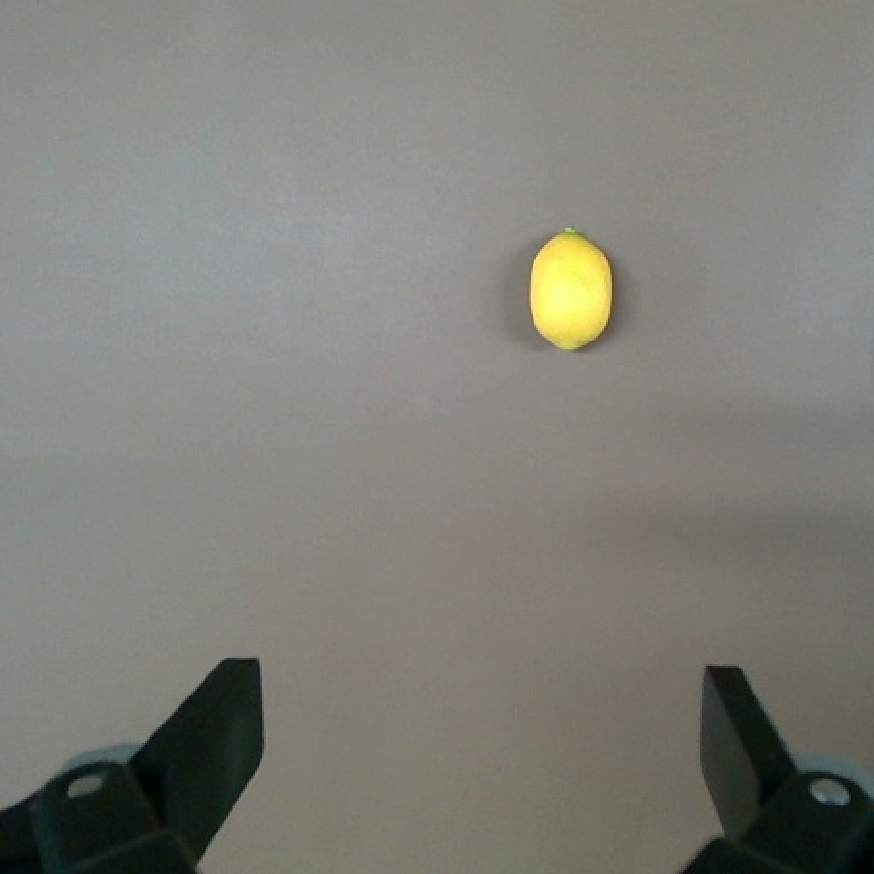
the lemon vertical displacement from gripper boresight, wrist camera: 13.0 centimeters up
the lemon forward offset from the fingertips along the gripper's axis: 39.9 centimeters
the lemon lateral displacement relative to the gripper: 3.8 centimeters right
